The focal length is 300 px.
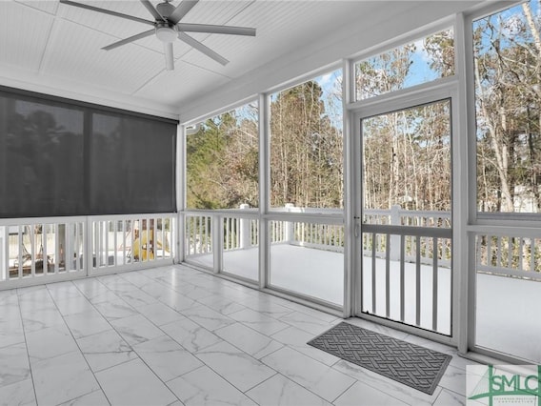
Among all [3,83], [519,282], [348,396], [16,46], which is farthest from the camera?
[3,83]

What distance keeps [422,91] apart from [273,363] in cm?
241

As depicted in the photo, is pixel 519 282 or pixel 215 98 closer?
pixel 519 282

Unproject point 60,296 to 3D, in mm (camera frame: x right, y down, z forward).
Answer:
(-2514, 1121, 3526)

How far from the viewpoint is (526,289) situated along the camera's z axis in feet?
7.83

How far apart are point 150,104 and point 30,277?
10.2 feet

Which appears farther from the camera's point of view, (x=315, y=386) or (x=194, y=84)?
(x=194, y=84)

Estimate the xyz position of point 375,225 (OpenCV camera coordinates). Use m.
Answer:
(0.99, 0.21, 2.92)

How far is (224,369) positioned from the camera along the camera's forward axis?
6.76 ft

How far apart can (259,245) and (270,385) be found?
7.00ft

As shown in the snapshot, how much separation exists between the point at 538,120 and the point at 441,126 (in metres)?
0.60

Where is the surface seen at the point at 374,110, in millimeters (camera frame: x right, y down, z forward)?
(980, -877, 2900)

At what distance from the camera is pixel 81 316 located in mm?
2924

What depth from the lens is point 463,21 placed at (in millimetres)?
2291

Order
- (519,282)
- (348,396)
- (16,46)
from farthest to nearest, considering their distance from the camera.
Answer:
(16,46) > (519,282) > (348,396)

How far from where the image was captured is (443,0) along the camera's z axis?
2.33 metres

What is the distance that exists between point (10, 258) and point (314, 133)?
4334 mm

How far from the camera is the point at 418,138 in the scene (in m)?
2.72

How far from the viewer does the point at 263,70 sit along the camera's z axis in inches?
148

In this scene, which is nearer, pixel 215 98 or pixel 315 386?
pixel 315 386

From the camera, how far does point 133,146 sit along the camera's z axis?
4.87 meters

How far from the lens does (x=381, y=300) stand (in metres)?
3.15

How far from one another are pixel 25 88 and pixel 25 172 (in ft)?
3.67
